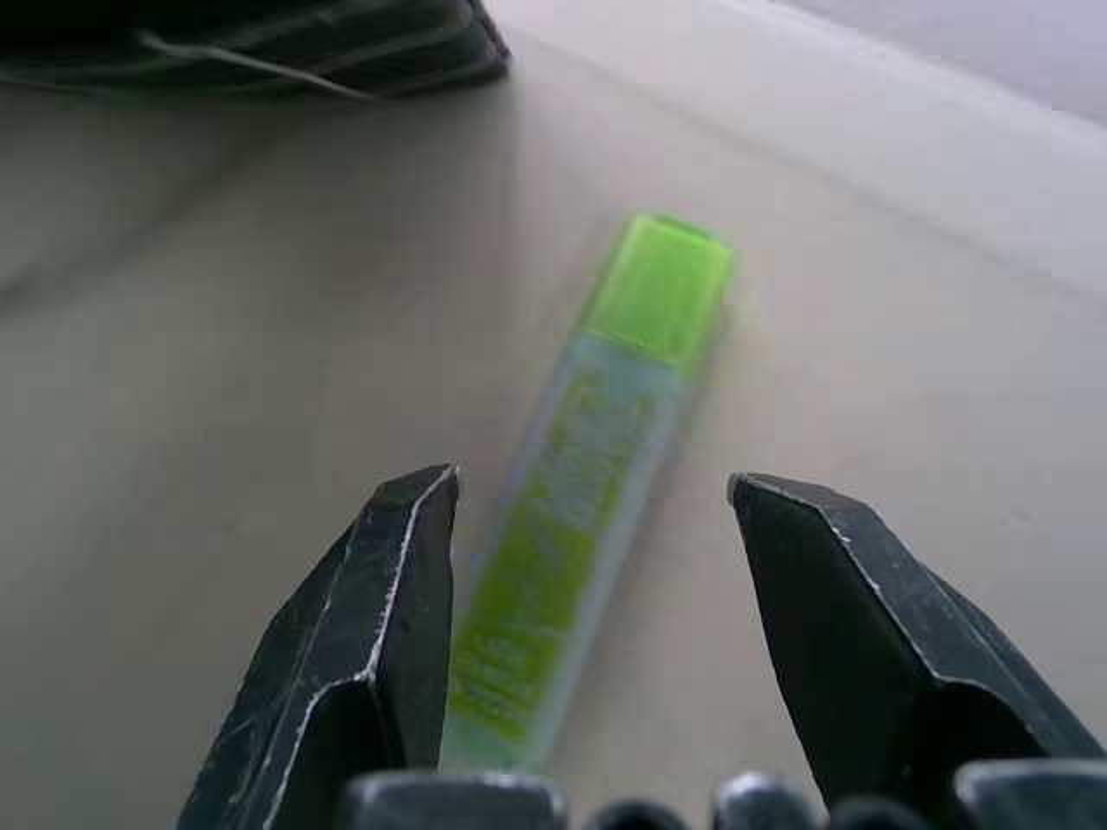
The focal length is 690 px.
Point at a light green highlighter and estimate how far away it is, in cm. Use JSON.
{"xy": [585, 467], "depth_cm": 13.4}
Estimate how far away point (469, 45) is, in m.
0.15
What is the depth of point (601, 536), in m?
0.13
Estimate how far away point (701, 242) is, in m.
0.16
